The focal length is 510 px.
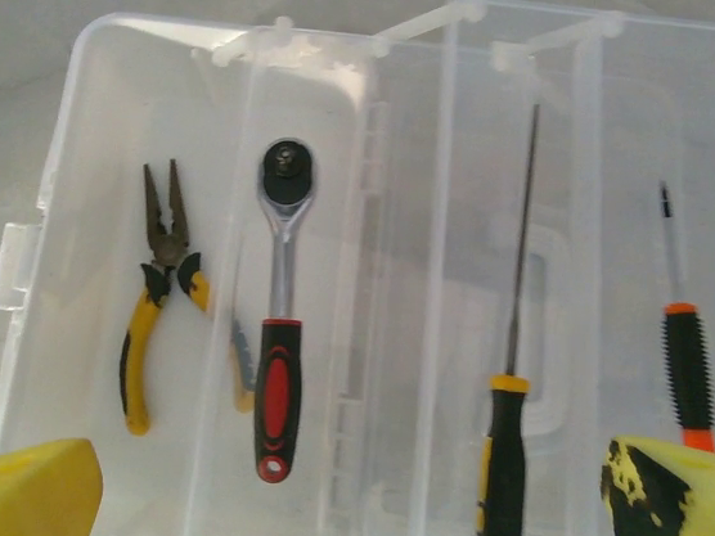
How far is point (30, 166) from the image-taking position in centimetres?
31.4

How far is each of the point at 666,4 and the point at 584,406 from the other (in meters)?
0.286

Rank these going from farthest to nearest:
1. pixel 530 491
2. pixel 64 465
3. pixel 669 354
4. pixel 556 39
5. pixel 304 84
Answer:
pixel 304 84
pixel 530 491
pixel 556 39
pixel 669 354
pixel 64 465

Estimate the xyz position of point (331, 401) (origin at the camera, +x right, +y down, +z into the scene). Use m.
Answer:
(-0.015, 0.078, 0.293)

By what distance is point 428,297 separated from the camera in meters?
0.310

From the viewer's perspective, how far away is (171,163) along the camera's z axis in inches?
12.36

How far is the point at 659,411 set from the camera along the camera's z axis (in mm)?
305

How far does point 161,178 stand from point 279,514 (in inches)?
8.43

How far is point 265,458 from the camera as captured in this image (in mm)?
203

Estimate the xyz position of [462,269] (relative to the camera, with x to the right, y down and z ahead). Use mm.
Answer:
(65, 1, 316)

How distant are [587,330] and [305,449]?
0.184 m

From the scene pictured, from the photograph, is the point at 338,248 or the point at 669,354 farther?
the point at 338,248

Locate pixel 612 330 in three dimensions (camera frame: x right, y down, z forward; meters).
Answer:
(0.157, 0.039, 0.314)

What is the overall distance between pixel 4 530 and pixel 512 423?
155mm

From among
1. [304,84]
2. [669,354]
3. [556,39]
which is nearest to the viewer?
[669,354]

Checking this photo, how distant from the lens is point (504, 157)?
0.331m

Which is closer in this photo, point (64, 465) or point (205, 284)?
point (64, 465)

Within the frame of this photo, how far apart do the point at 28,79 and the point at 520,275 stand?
343 mm

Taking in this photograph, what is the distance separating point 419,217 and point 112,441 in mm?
226

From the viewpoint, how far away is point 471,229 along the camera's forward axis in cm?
32.1

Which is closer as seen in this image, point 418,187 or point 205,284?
point 205,284

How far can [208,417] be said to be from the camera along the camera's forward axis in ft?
0.943

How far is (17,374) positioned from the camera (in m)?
0.223
